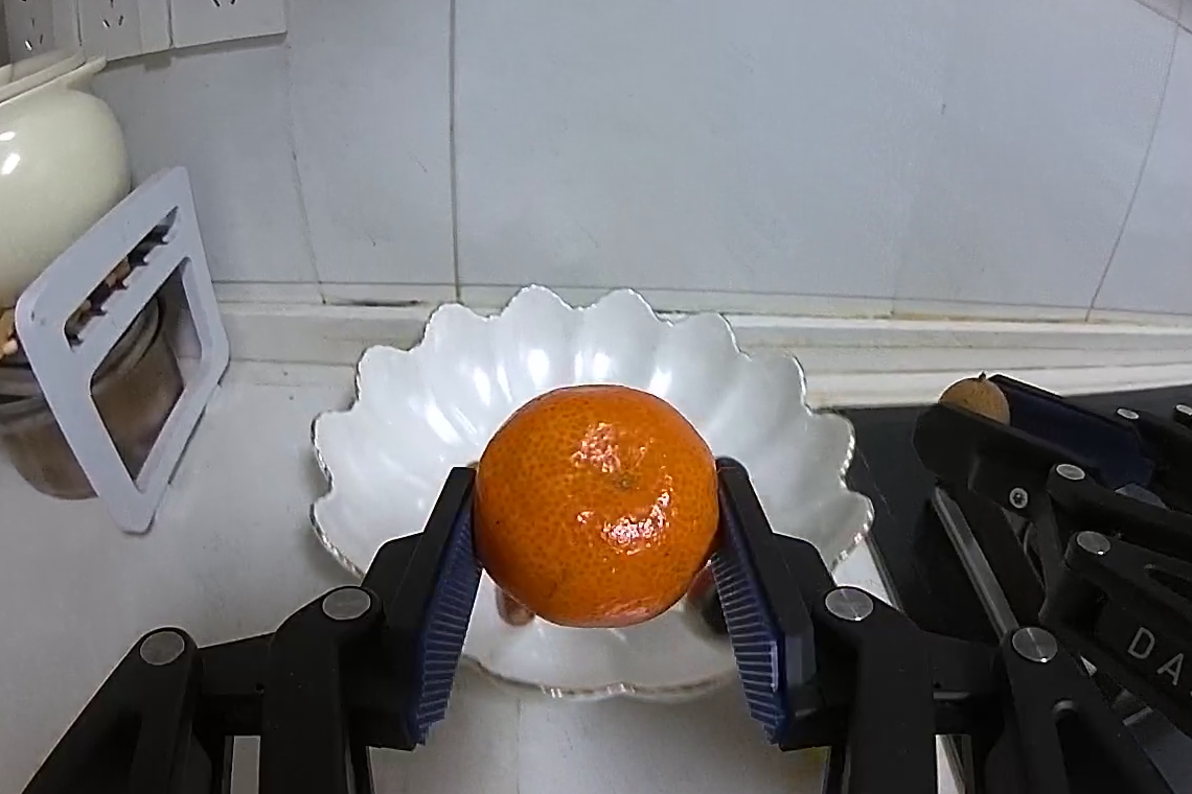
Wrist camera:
How far is the mandarin at 594,484 away from the white scalloped bowl at 432,403?
Answer:
Close to 29.5cm.
Determine whether the mandarin at 594,484 is narrower than 3cm. True or false?
Answer:
False
The mandarin at 594,484 — depth?
Answer:
Depth: 9.8cm.
